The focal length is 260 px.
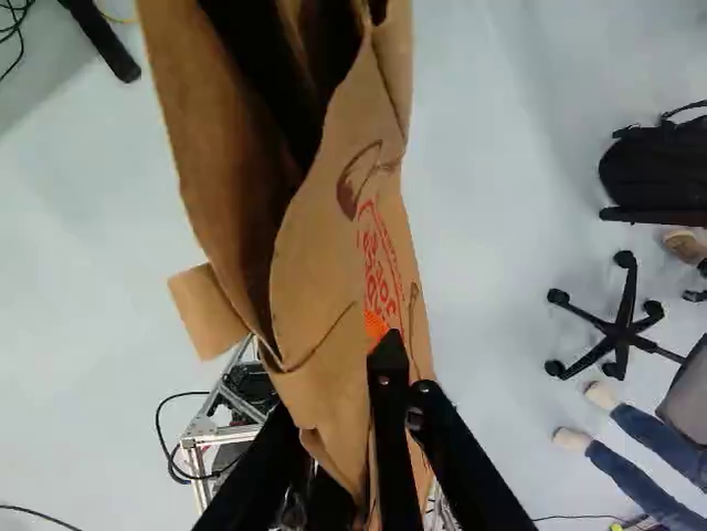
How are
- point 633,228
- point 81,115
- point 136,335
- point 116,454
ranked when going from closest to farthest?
point 81,115 → point 136,335 → point 116,454 → point 633,228

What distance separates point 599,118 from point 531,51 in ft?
1.361

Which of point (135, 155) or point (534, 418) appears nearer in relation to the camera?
point (135, 155)

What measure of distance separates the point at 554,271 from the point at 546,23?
3.194 feet

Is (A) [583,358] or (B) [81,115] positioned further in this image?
(A) [583,358]

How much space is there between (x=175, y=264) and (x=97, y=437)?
829mm

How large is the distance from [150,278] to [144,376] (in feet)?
1.331

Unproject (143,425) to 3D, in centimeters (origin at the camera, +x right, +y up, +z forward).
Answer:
(-90.3, -61.5, 107.0)

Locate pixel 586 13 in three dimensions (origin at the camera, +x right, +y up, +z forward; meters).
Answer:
(0.861, 1.006, 0.952)

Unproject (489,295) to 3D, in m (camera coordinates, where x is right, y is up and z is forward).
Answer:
(0.574, -0.088, 1.180)

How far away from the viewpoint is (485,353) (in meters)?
1.255

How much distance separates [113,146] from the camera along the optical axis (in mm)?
818

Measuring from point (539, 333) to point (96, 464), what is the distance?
6.829 ft

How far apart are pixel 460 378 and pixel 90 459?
166.2 cm

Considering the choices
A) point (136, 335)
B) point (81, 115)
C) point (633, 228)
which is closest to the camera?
point (81, 115)

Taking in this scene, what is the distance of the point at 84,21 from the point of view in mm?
679

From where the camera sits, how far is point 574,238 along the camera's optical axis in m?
1.185

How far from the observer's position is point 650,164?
0.990 meters

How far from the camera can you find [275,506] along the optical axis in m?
0.099

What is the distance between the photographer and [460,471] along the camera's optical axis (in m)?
0.090

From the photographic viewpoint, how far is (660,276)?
134.0cm

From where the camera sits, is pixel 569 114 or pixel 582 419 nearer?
pixel 569 114

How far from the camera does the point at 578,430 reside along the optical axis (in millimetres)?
1514
